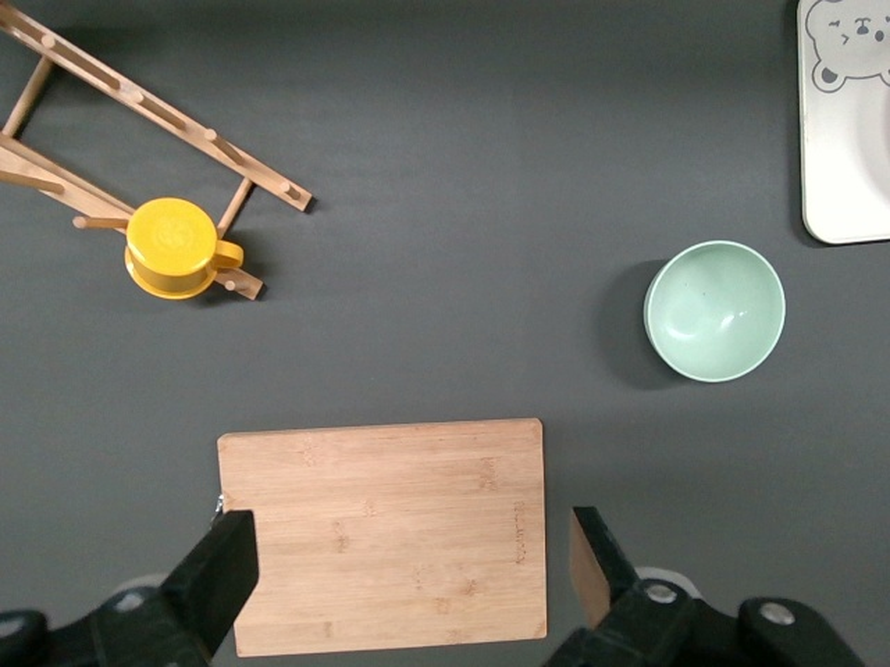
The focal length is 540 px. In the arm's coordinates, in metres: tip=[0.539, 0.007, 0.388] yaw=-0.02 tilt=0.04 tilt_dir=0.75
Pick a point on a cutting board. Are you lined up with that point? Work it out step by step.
Cutting board: at (399, 534)
Spot straight below the gripper: (430, 375)
Gap right in the image ≈ -0.035 m
Gap up in the image ≈ -0.165 m
Image right, in the arm's axes = (cos(yaw), sin(yaw)) = (cos(-0.02), sin(-0.02)) = (1.000, -0.020)
Image up, in the arm's axes = (-sin(yaw), cos(yaw)) = (0.020, 1.000)
Move = gap right * image right + gap up * image up = -0.035 * (1.000, -0.020) + (-0.165) * (0.020, 1.000) = (-0.038, -0.164) m
Goal = tip + move = (0.539, 0.007) + (-0.038, -0.164) = (0.501, -0.157) m
Distance to move = sqrt((-0.038)^2 + (-0.164)^2) = 0.168 m
Lined up (within 0.02 m)? 0.168 >= 0.02, so no
